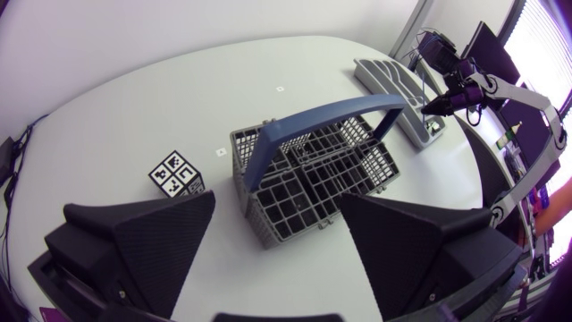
- From the viewpoint of this shot, is pixel <379, 293> under 100 mm away?
= yes
- From the viewpoint of this shot, is pixel <378, 188> under 200 mm away?
= no
- From the viewpoint of this shot, is pixel <178, 49> under 400 mm away?
= no
- From the viewpoint of this shot, is pixel <247, 119> under 600 mm away?
= yes
- From the viewpoint of this shot, is pixel <309, 216> under 380 mm away?
= yes
- From the viewpoint of this shot, is pixel <307, 7> under 300 mm away?
= no
